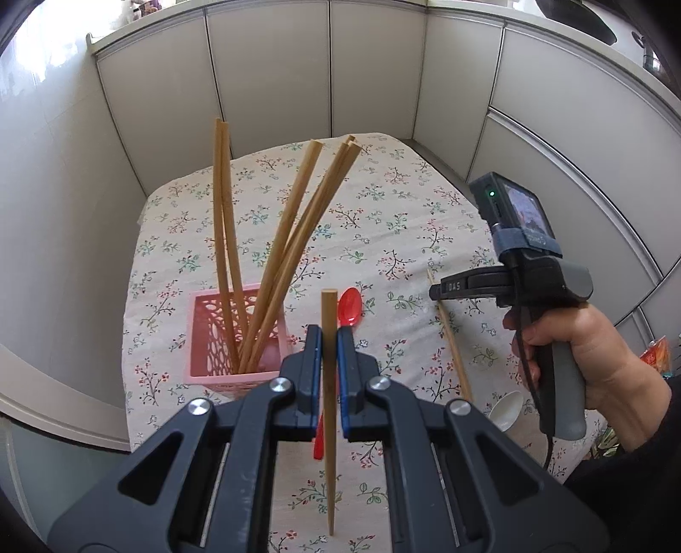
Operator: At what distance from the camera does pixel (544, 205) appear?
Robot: Looking through the camera, pixel (544, 205) is about 534 mm away.
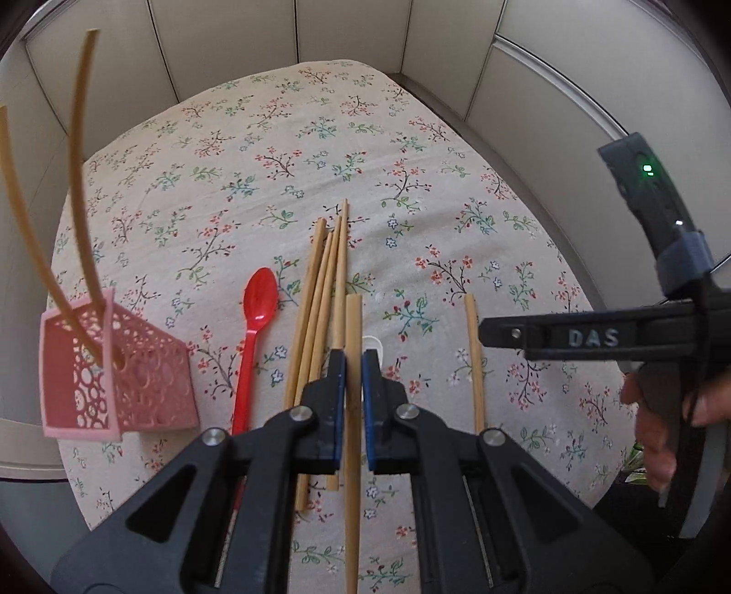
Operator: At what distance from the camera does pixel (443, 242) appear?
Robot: Looking through the camera, pixel (443, 242) is about 236 mm away.
